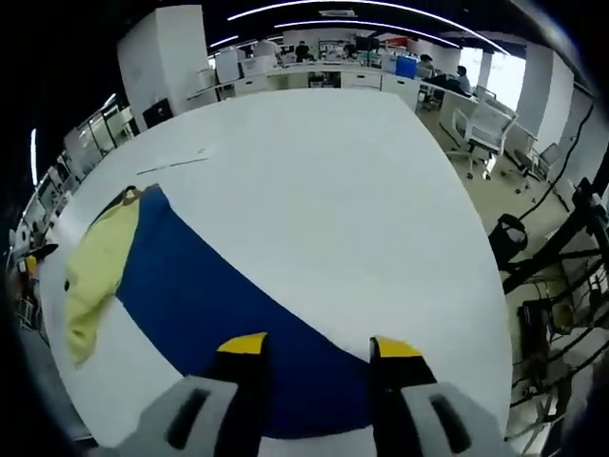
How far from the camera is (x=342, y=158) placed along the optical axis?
0.916ft

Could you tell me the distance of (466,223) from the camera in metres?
0.200

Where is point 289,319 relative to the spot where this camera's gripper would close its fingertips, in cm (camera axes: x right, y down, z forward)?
(-3.2, 0.4, 2.0)

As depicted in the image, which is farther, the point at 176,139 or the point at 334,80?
the point at 334,80

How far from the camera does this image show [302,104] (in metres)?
0.475

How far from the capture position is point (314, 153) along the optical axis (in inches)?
11.43

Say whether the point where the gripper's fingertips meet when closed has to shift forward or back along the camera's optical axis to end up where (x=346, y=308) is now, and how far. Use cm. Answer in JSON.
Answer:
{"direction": "forward", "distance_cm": 2.5}

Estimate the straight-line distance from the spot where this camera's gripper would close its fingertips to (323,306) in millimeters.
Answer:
28

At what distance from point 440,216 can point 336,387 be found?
0.693 ft

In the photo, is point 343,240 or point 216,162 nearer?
point 343,240

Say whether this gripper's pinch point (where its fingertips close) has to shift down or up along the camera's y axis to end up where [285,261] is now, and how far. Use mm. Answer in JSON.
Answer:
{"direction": "up", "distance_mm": 39}

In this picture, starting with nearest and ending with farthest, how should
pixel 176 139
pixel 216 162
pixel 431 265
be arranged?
pixel 431 265 < pixel 216 162 < pixel 176 139

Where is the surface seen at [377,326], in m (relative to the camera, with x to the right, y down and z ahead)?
(0.048, 0.065, 0.142)

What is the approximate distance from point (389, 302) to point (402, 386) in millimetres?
100

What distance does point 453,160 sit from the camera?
1661mm

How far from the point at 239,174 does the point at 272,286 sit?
0.190 meters

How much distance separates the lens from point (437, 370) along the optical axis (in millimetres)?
113

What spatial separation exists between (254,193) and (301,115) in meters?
0.298

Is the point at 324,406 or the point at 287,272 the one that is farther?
the point at 287,272

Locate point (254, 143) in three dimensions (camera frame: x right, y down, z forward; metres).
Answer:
(-0.116, -0.189, 0.332)

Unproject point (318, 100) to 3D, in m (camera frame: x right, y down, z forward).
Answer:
(0.007, -0.435, 0.498)

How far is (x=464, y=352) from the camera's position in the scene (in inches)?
4.56

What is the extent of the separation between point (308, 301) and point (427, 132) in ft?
1.463

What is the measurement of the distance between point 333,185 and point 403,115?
1.274ft

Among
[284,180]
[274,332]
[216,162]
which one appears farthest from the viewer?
[216,162]

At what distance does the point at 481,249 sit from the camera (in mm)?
176

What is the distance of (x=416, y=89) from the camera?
54.35 inches
